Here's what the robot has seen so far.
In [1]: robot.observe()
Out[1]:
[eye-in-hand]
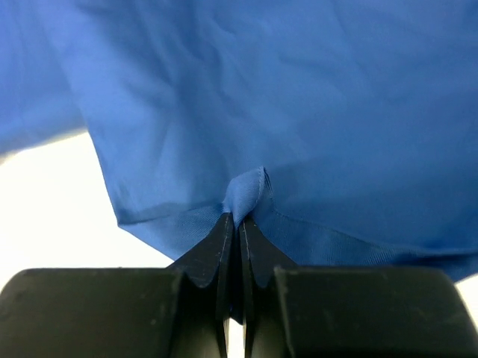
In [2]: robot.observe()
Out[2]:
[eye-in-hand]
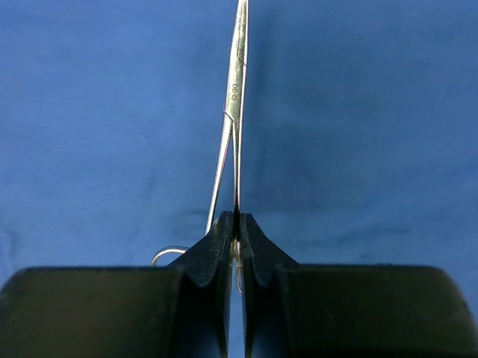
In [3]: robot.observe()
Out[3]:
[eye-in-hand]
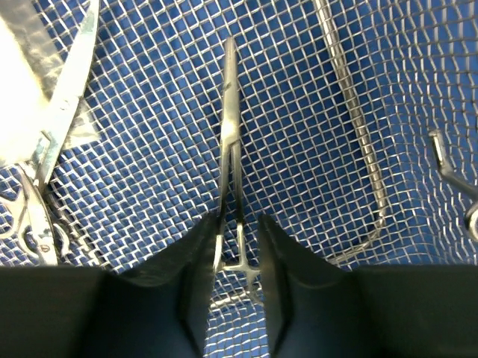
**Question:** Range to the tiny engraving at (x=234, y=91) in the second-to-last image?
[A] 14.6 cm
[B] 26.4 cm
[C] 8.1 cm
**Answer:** [A]

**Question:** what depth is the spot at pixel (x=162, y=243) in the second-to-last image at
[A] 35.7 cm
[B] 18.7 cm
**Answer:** [B]

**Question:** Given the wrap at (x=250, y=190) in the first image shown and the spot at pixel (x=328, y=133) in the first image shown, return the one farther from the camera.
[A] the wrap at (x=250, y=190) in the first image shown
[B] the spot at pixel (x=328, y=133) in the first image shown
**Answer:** [B]

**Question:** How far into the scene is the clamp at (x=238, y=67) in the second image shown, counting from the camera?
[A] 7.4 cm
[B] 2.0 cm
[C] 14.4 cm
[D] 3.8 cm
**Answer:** [C]

